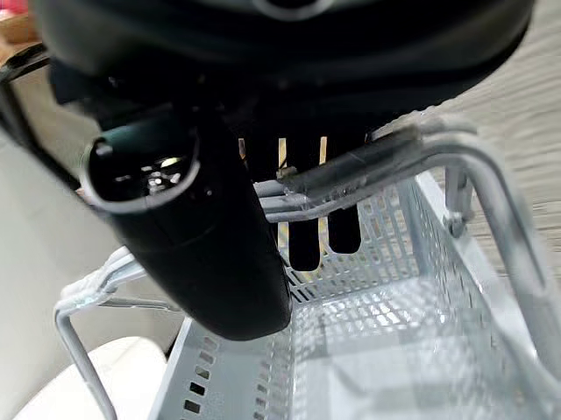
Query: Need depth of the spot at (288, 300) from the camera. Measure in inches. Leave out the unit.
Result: 4
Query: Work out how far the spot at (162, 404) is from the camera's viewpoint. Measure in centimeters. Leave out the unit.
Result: 23
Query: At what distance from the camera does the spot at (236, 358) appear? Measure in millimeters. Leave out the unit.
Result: 308
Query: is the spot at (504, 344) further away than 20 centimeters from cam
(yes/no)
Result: no
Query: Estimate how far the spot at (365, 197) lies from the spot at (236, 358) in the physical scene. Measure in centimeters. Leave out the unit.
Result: 29
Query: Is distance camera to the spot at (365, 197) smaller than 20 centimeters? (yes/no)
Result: yes
